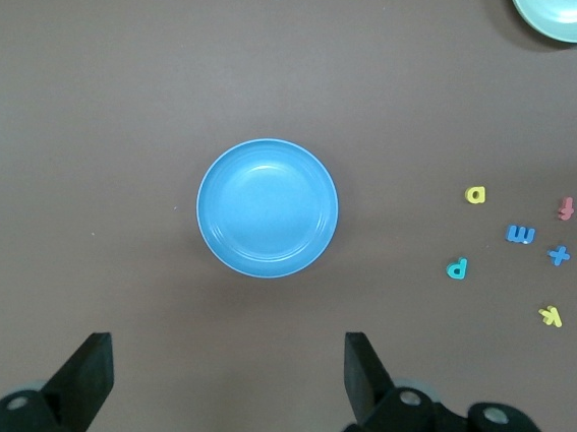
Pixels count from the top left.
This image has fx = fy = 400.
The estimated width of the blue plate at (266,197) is 19.6 cm.
